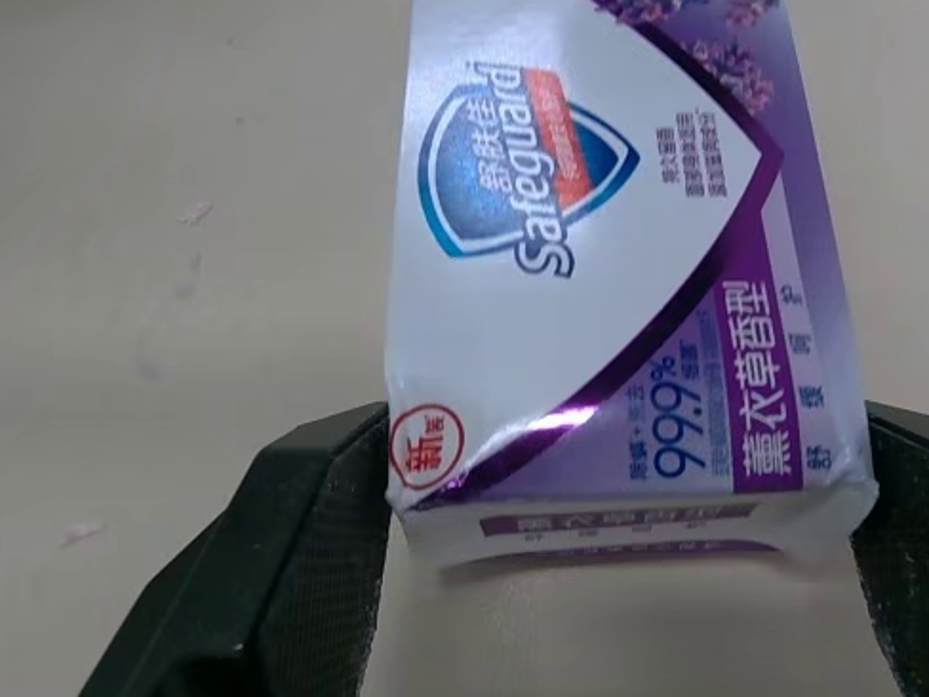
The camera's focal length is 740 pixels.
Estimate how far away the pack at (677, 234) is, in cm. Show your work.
Real size ≈ 5.5 cm
Endpoints: (393, 242), (832, 230)
Size in pixels = √((832 - 393)² + (242 - 230)²) = 439 px
Depth = focal length × real size / size in pixels = 740 × 5.5 / 439 = 9.3 cm
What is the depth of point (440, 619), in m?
0.107
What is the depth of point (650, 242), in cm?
9.1
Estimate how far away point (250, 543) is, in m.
0.064
